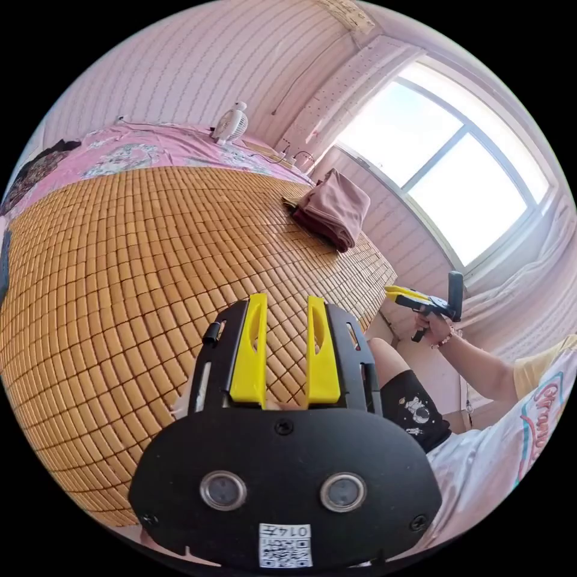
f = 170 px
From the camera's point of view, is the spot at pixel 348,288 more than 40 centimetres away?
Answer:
Yes
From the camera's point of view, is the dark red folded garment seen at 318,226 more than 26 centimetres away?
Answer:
Yes
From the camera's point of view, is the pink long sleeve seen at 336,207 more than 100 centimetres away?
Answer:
No
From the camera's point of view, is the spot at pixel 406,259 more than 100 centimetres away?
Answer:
Yes
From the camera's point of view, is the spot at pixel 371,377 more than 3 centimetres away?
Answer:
Yes
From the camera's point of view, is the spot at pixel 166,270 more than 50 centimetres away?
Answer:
No
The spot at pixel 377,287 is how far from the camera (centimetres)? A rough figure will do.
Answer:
67 centimetres
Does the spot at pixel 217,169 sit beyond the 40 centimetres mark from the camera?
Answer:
Yes
